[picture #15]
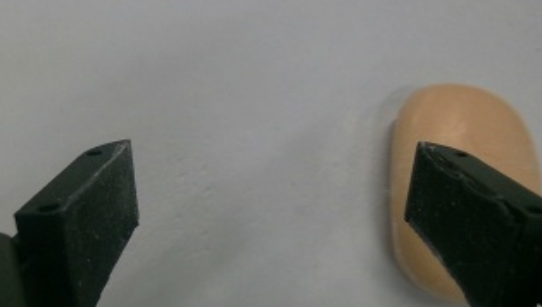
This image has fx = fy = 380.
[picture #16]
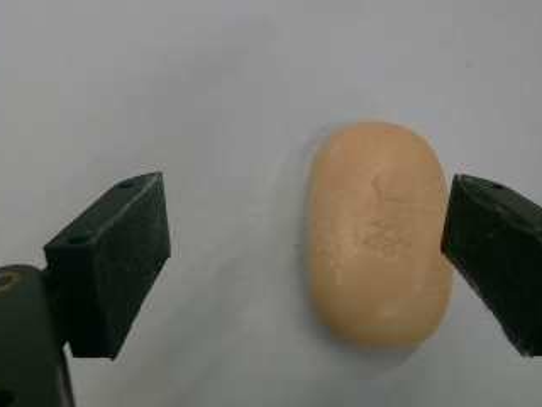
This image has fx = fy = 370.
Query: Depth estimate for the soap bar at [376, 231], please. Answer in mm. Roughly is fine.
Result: 136
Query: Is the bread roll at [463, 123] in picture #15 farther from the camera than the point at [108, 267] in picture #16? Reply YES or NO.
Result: YES
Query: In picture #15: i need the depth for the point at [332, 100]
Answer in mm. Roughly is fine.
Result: 180
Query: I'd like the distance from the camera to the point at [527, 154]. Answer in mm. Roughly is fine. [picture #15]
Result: 152
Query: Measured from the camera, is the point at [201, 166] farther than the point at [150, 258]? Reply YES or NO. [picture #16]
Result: YES
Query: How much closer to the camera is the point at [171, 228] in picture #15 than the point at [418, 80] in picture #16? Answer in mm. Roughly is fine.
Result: 41
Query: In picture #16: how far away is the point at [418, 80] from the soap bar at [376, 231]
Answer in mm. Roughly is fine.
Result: 96
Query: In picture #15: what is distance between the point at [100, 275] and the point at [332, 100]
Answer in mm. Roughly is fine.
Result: 131
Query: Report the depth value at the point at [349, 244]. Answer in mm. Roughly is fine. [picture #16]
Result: 135
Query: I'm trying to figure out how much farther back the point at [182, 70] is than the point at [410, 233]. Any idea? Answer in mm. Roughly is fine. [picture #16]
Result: 51
